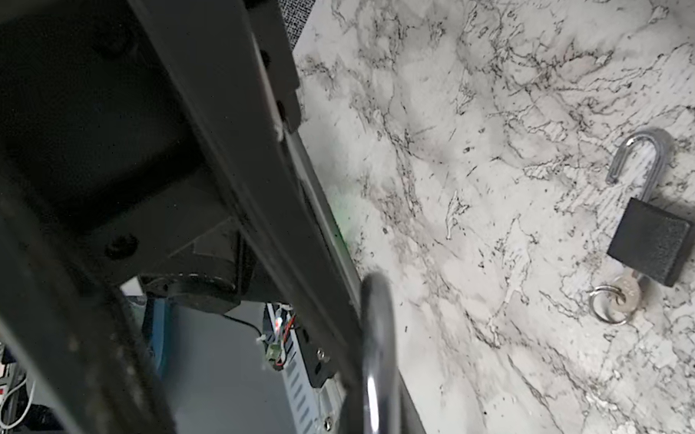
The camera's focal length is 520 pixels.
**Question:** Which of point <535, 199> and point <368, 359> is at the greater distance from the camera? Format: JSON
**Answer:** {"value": "point <535, 199>"}

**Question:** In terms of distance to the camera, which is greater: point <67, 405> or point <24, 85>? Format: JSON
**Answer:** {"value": "point <24, 85>"}

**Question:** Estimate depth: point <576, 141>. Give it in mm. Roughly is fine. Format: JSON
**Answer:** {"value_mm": 271}

